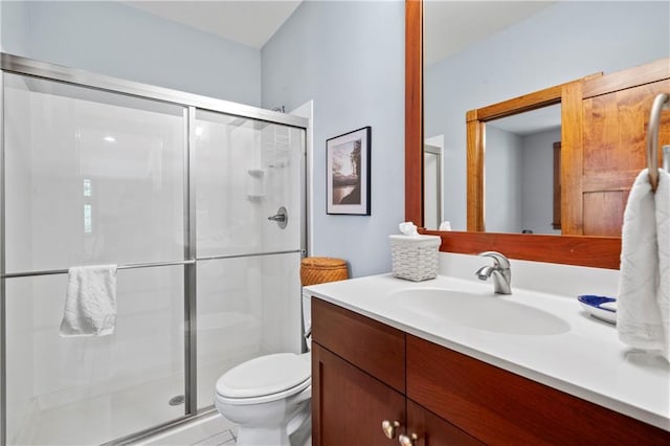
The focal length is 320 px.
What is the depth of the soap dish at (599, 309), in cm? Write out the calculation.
Edges: (577, 297), (615, 323)
Physical span ≈ 10.9 cm
Span in pixels = √((615 - 577)² + (323 - 297)²) = 46 px
Depth = focal length × physical span / span in pixels = 320 × 10.9 / 46 = 75.8 cm
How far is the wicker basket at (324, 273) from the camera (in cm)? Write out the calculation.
Edges: (300, 272), (348, 265)
Physical span ≈ 25.5 cm
Span in pixels = √((348 - 300)² + (272 - 265)²) = 49 px
Depth = focal length × physical span / span in pixels = 320 × 25.5 / 49 = 166.5 cm
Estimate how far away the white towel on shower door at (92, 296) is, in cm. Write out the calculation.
Edges: (88, 265), (88, 336)
Physical span ≈ 33.3 cm
Span in pixels = 336 - 265 = 71 px
Depth = focal length × physical span / span in pixels = 320 × 33.3 / 71 = 150.1 cm
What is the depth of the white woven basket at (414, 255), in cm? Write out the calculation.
Edges: (390, 258), (439, 258)
Physical span ≈ 17.8 cm
Span in pixels = 439 - 390 = 49 px
Depth = focal length × physical span / span in pixels = 320 × 17.8 / 49 = 116.2 cm
